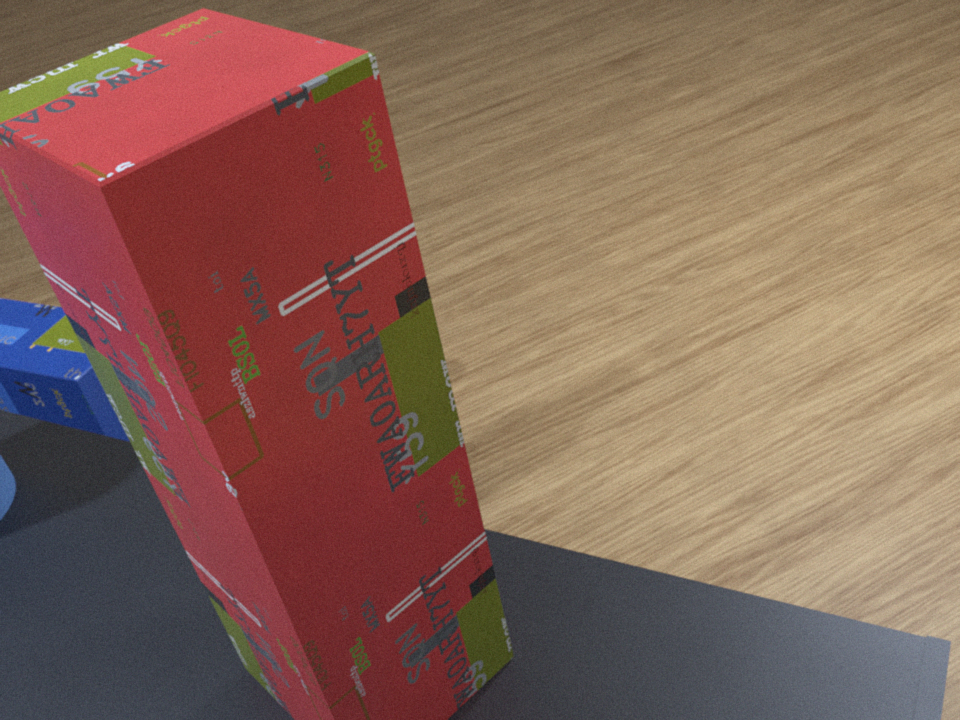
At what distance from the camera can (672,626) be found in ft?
1.162

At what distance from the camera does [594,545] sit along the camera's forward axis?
69.2 centimetres

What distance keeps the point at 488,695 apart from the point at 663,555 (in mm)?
354

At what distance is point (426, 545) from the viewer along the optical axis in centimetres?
29.6

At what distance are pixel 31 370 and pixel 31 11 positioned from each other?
1.722 m

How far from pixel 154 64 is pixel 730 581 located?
52.5 centimetres

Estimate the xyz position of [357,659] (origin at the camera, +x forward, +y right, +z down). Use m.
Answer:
(0.293, -0.036, 0.088)

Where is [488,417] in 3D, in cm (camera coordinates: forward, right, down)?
(81.6, 0.7, 4.7)

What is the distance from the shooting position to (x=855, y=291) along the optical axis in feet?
2.853

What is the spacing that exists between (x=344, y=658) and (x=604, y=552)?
0.419 m

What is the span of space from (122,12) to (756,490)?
5.507ft

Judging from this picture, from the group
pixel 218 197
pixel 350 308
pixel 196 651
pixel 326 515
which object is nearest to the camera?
pixel 218 197

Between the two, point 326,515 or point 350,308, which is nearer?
point 350,308

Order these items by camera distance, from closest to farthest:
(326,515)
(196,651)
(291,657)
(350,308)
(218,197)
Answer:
(218,197)
(350,308)
(326,515)
(291,657)
(196,651)

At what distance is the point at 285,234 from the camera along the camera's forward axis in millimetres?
221

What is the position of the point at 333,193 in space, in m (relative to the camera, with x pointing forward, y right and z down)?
(0.226, -0.033, -0.038)

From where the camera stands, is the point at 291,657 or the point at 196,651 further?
the point at 196,651

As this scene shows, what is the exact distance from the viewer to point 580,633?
1.175 ft

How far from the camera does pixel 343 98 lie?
21.8 centimetres

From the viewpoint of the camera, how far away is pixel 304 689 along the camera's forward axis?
305 millimetres

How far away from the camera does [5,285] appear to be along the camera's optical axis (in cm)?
112.8

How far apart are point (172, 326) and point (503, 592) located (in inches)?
8.15
